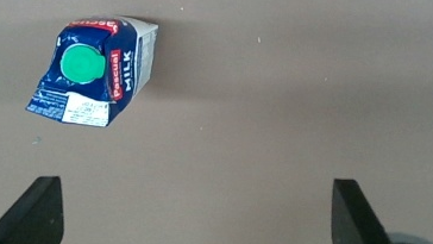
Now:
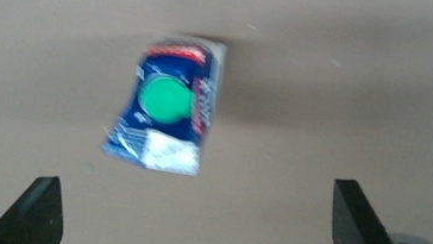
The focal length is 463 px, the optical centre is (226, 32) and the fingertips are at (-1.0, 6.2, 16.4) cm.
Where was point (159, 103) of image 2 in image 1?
[75, 67]
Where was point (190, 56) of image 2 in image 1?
[104, 27]
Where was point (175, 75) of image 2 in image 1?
[90, 43]
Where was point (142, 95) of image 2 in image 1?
[61, 61]
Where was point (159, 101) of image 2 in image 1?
[76, 66]
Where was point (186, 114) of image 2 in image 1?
[99, 77]
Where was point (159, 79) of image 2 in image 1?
[75, 46]
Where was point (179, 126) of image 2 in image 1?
[94, 88]
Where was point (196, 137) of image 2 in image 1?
[113, 100]
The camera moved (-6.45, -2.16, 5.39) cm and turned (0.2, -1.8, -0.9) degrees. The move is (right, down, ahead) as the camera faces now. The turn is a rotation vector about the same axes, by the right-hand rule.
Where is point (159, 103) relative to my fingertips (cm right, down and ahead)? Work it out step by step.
Same point in image 1: (75, 67)
Lens distortion: small
Corrected for the turn = (75, 67) rotated by (-0.2, 1.8, 0.9) degrees = (90, 66)
Disparity in x = 90 - 159 = -69 px
Pixels from centre = 90 - 226 = -136 px
Depth = (focal length * move right - pixels from centre * move ahead) / disparity = (463 * (-6.45) - (-136) * 5.39) / (-69) = (-2986.35 - (-733.04)) / (-69) = -2253.31 / (-69) = 32.7 cm
Right of the camera = (x - centre x) * depth / focal length = (159 - 226) * 32.7 / 463 = -4.7 cm
Down from the camera = (y - centre y) * depth / focal length = (103 - 32) * 32.7 / 463 = 5.0 cm
Offset = (right, down, depth) - fingertips = (-4.7, 5.0, 32.7) - (-1.0, 6.2, 16.4) = (-3.7, -1.2, 16.3) cm
Between the fingers? no
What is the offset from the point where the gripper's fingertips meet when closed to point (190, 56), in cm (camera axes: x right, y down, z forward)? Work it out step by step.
Same point in image 1: (104, 27)
Lens distortion: small
Corrected for the turn = (104, 27) rotated by (-0.2, 1.8, 0.9) degrees = (120, 27)
Disparity in x = 120 - 190 = -70 px
Pixels from centre = 120 - 226 = -106 px
Depth = (focal length * move right - pixels from centre * move ahead) / disparity = (463 * (-6.45) - (-106) * 5.39) / (-70) = (-2986.35 - (-571.34)) / (-70) = -2415.01 / (-70) = 34.5 cm
Right of the camera = (x - centre x) * depth / focal length = (190 - 226) * 34.5 / 463 = -2.7 cm
Down from the camera = (y - centre y) * depth / focal length = (56 - 32) * 34.5 / 463 = 1.8 cm
Offset = (right, down, depth) - fingertips = (-2.7, 1.8, 34.5) - (-1.0, 6.2, 16.4) = (-1.7, -4.4, 18.1) cm
Between the fingers? no
